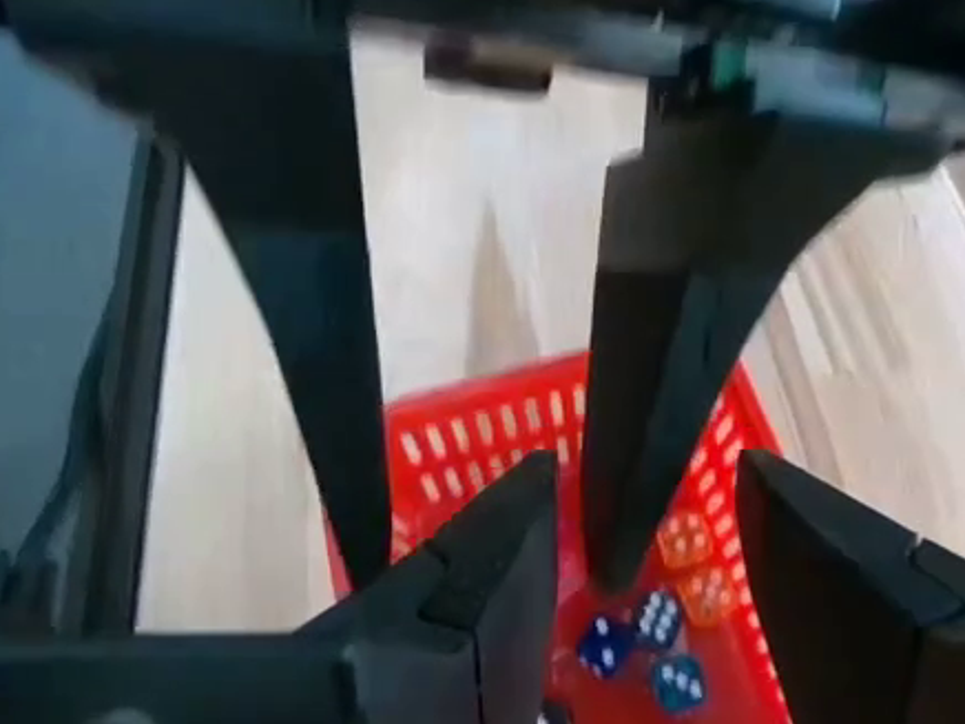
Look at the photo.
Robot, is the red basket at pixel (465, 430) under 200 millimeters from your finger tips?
yes
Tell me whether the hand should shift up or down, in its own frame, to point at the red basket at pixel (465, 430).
down
